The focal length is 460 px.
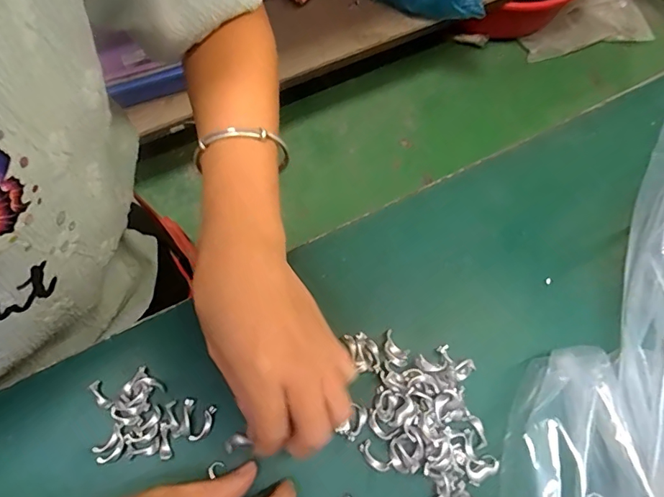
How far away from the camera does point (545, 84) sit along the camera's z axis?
50.13 inches

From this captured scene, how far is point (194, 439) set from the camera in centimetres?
26.6

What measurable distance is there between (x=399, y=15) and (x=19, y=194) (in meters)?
1.033

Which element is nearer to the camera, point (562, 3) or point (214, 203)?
point (214, 203)

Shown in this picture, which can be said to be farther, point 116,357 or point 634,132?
point 634,132

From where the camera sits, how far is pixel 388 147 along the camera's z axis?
47.33 inches

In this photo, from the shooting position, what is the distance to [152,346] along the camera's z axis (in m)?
0.286

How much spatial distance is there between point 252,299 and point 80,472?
0.149 m

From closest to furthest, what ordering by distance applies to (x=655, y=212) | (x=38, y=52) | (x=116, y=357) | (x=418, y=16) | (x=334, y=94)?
(x=38, y=52) < (x=655, y=212) < (x=116, y=357) < (x=418, y=16) < (x=334, y=94)

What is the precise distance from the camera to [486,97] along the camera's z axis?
1.266 metres

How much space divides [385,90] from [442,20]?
0.838 feet

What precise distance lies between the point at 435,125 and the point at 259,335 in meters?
1.131

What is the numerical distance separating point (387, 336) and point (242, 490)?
119mm

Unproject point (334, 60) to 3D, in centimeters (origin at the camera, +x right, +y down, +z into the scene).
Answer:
(0.3, -44.2, 106.5)

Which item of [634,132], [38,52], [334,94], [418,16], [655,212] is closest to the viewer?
[38,52]

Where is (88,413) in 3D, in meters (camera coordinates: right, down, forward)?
(-0.146, 0.099, 0.269)

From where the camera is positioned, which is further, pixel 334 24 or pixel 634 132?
pixel 334 24

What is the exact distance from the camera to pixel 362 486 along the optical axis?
0.270 metres

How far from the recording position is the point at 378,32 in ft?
3.431

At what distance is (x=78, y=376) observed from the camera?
0.897ft

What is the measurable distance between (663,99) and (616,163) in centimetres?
6.3

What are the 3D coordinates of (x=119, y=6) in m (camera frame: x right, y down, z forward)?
(-0.124, -0.141, 0.252)

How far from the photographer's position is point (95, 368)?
0.276m
